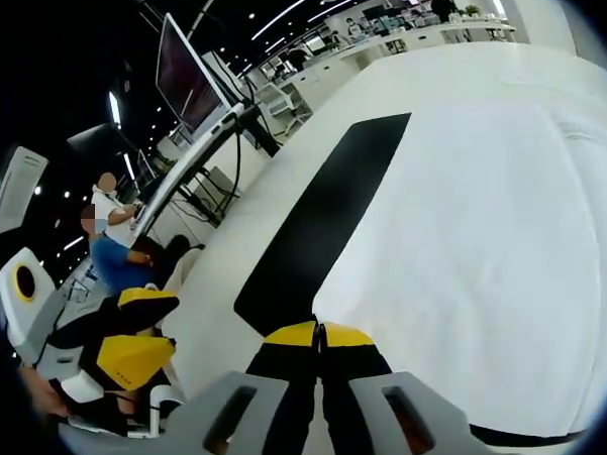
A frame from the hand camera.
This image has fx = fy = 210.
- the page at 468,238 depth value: 10 centimeters
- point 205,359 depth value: 18 centimeters
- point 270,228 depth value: 26 centimeters
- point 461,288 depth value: 9 centimeters
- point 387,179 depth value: 19 centimeters
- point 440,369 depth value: 7 centimeters
